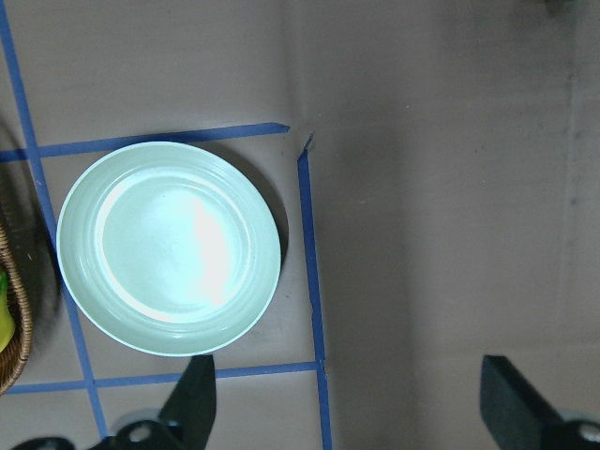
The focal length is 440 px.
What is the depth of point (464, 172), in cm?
39.3
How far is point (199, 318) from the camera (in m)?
0.421
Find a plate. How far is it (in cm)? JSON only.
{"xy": [167, 238], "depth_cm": 40.2}
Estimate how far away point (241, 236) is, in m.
0.400
